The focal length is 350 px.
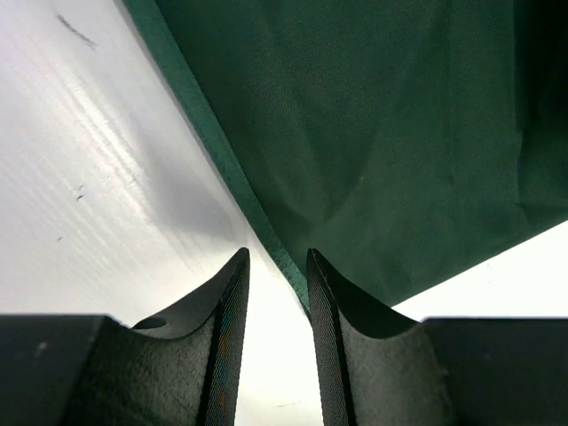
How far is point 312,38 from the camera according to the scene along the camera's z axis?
11.7 centimetres

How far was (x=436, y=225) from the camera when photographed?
0.592ft

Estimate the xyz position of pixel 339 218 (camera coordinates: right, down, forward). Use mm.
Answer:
(25, 2, 163)

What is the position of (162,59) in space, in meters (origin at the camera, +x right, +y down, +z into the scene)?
(-0.039, -0.049, 0.109)

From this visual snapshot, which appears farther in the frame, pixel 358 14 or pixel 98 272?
pixel 98 272

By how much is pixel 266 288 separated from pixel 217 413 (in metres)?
0.100

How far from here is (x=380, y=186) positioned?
0.523 ft

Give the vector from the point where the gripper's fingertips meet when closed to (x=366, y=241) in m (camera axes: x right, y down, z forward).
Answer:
(0.045, -0.005, 0.028)

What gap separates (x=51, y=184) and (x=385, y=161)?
130mm

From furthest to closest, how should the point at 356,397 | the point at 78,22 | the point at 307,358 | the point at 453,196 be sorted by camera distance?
the point at 307,358
the point at 453,196
the point at 78,22
the point at 356,397

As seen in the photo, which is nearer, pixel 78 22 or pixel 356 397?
pixel 356 397

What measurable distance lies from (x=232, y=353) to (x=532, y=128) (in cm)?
16.4

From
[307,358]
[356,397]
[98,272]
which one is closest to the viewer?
[356,397]

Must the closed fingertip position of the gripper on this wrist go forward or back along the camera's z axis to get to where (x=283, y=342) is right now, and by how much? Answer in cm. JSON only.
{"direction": "forward", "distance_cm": 5.6}

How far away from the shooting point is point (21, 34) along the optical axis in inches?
3.81

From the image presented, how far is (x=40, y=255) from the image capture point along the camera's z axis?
13.5 centimetres

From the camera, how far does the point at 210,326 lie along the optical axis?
7.2 cm

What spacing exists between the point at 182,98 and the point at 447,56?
0.329 ft

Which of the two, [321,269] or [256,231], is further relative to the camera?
[256,231]

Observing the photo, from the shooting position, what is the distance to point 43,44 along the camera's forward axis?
99 millimetres

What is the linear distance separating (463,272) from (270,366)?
0.132 metres

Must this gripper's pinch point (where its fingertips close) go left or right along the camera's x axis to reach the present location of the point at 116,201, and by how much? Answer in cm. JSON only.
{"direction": "left", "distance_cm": 6.0}

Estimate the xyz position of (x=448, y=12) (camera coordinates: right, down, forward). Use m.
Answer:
(0.059, -0.072, 0.123)

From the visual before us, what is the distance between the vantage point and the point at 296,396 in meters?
0.244

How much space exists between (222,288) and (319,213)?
0.071 metres

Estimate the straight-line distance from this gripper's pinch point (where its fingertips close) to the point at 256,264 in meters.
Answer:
0.020

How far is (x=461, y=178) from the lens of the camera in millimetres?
168
